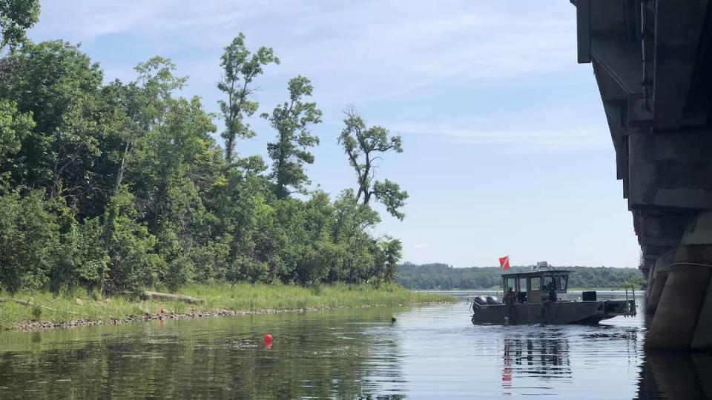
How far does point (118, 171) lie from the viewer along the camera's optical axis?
56.2 metres

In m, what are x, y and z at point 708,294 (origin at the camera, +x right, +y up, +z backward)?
(9.74, -2.61, -22.75)

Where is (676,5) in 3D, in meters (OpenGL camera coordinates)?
(5.39, 3.27, -13.84)

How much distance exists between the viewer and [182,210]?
6331cm

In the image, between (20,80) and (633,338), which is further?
(20,80)

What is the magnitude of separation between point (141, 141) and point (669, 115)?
1676 inches

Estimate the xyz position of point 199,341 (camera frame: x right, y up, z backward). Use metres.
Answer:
(-5.68, -5.16, -29.94)

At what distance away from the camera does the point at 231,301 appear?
60.4m

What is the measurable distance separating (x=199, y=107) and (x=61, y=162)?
525 inches

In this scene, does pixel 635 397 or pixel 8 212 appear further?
pixel 8 212

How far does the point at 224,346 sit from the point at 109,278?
89.0 ft

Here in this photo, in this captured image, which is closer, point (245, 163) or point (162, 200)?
point (162, 200)

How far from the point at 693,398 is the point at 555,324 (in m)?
27.0

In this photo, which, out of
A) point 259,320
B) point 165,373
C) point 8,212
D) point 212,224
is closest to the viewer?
point 165,373

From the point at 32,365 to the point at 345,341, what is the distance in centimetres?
1280

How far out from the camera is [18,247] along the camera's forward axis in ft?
135

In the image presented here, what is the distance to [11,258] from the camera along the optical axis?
134 ft

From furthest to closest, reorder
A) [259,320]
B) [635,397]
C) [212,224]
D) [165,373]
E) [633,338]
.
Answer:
[212,224]
[259,320]
[633,338]
[165,373]
[635,397]

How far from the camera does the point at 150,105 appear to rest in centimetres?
5775

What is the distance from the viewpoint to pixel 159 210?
61.1 m

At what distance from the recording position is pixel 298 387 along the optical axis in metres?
16.8

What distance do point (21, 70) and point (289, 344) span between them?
30877mm

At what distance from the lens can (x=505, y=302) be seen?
43.2 meters
